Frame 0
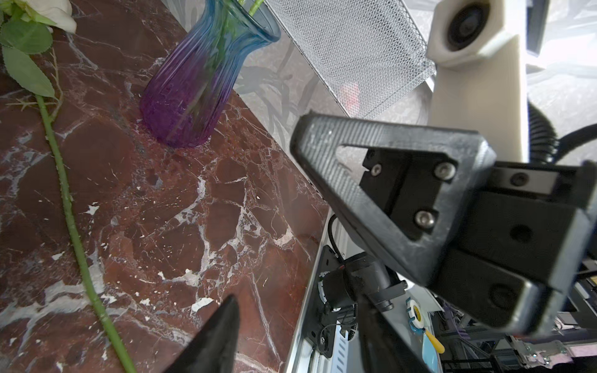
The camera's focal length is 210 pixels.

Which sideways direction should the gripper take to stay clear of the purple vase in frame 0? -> right
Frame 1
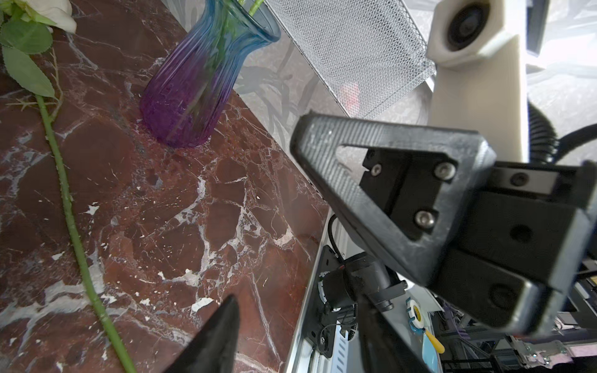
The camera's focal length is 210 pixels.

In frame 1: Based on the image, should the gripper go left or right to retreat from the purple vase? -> right
